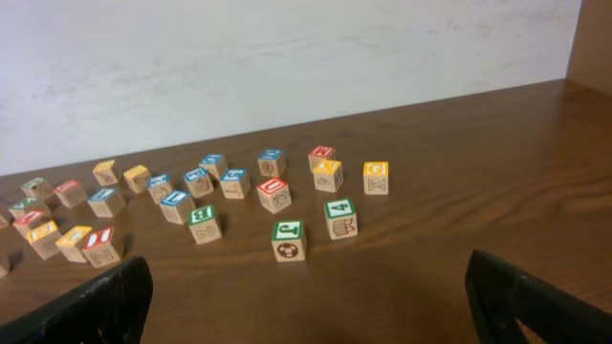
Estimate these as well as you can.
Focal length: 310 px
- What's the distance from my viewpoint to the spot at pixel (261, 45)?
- 55 cm
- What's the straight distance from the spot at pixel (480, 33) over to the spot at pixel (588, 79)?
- 22 cm
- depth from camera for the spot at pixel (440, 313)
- 25 cm
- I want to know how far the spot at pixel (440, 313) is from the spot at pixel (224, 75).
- 50 cm
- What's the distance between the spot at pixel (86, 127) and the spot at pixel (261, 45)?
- 38 cm
